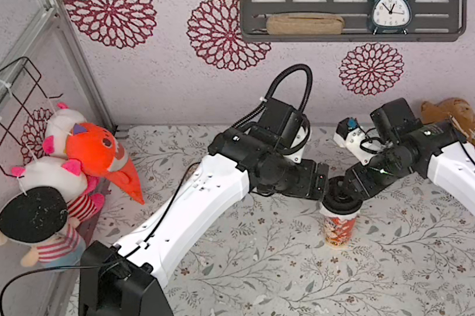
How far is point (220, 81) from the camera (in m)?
1.170
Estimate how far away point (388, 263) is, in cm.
97.7
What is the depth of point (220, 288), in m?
0.936
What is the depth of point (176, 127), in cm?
124.5
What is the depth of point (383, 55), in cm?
111.9
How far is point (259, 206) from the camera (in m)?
1.070
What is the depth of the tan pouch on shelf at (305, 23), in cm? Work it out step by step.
True size ~ 16.7 cm
Endpoints: (265, 23), (345, 23)
Apparent size = 345 - 265 = 80 px
Focal length ~ 440 px
Distance = focal length * true size / apparent size = 440 * 16.7 / 80 = 91.8 cm
